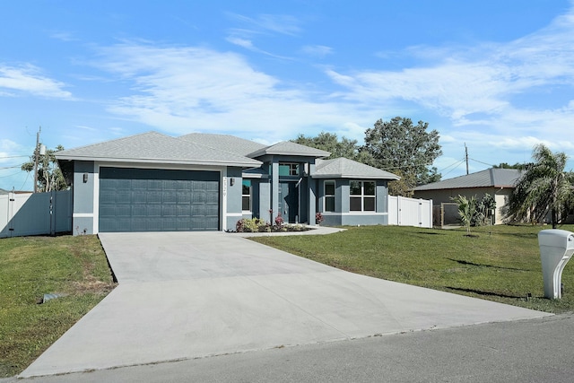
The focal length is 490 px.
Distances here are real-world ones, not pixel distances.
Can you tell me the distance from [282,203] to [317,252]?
38.4ft

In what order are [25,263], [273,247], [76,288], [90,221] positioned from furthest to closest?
[90,221] > [273,247] > [25,263] > [76,288]

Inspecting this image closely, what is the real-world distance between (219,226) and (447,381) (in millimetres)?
16331

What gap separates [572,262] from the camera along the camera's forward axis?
14312mm

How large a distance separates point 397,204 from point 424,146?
1249 inches

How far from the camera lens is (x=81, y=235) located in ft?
60.0

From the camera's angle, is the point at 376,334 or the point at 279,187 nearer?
the point at 376,334

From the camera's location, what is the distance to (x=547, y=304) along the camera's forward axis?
8203mm

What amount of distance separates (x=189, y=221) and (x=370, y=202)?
36.7 feet

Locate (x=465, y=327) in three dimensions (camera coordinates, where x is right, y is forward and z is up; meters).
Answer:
(2.47, 6.70, -1.88)

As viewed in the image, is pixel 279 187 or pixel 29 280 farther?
pixel 279 187

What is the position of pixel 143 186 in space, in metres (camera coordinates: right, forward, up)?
(-5.73, 19.33, 0.21)

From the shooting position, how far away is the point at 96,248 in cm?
1465

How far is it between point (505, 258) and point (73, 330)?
42.0 ft

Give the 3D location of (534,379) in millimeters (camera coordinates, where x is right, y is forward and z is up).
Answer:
(2363, 4641, -1801)

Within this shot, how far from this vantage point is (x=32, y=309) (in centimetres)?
750

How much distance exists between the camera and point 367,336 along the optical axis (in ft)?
20.4

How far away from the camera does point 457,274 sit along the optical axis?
38.1ft

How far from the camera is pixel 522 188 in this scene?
22547 mm

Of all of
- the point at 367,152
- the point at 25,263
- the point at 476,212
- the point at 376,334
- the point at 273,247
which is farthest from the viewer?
the point at 367,152

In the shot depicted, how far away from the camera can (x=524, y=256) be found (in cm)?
1547

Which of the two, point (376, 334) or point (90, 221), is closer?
point (376, 334)

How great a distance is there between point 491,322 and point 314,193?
19231 millimetres
